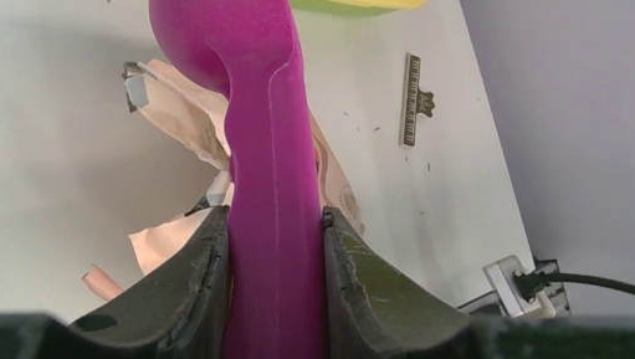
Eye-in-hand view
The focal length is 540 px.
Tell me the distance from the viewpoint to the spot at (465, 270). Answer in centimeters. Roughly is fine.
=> About 75 cm from the camera.
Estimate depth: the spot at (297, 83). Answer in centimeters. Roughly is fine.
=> 15 cm from the camera.
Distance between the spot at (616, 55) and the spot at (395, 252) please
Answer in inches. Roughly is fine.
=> approx 18 in
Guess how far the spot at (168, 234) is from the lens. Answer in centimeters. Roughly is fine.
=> Its depth is about 35 cm.
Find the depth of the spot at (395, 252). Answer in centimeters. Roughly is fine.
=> About 67 cm from the camera.
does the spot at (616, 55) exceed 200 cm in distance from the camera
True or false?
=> false
